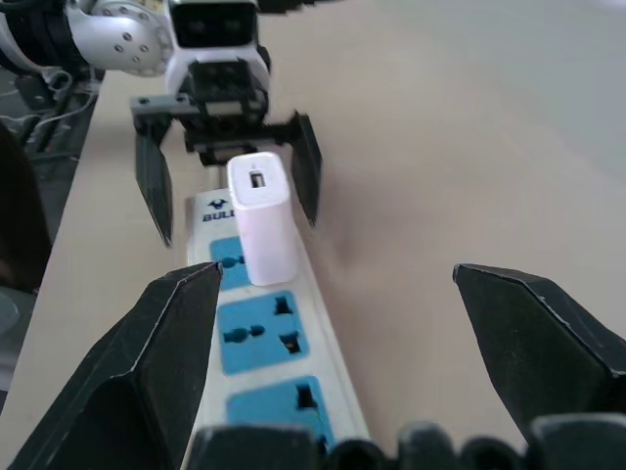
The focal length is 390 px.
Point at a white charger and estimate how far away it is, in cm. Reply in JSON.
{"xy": [257, 176], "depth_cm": 16.4}
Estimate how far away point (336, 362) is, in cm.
14.6
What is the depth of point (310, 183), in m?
0.223
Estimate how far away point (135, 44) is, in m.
0.265
